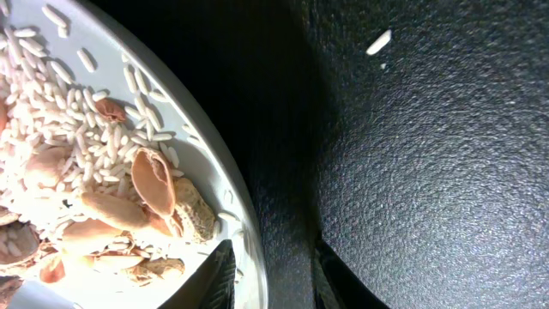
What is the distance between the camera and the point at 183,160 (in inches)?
3.32

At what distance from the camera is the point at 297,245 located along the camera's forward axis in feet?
0.321

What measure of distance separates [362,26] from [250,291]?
0.096 metres

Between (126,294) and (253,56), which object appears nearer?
(253,56)

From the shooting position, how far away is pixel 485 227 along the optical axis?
0.078 metres

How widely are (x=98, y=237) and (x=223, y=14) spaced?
8.1 cm

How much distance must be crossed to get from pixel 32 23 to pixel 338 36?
80 millimetres

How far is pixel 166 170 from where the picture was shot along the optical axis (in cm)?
8.2

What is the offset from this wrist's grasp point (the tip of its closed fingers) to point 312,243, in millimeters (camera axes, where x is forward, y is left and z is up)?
(1, -14, 3)

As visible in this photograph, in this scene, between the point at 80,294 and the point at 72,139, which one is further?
the point at 80,294

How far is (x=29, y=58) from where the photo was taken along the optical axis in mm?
77

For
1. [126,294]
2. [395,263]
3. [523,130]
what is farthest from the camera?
[126,294]

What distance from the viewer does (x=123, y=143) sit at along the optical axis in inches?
3.19

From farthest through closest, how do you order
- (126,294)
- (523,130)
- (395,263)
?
(126,294) > (395,263) > (523,130)

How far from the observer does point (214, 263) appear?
0.246 ft

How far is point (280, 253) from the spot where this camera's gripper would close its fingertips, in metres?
0.008

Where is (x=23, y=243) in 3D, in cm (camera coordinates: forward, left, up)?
(9.6, 8.8, -3.1)

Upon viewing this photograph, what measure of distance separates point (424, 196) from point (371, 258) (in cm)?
2.9

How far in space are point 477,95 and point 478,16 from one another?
0.017m

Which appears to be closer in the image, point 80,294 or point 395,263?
point 395,263

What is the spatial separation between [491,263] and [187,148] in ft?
0.319

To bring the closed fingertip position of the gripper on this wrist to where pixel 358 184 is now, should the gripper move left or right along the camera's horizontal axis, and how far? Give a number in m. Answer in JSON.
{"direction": "right", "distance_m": 0.025}

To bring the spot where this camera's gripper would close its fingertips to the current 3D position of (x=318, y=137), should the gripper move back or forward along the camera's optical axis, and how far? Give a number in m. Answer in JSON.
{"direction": "back", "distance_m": 0.018}

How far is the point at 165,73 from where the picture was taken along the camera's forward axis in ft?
0.241

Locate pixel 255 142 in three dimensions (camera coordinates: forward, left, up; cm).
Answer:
(8.3, 0.6, 0.4)

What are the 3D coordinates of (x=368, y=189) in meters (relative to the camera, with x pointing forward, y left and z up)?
(0.081, -0.027, -0.010)

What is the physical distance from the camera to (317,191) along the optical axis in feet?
0.282
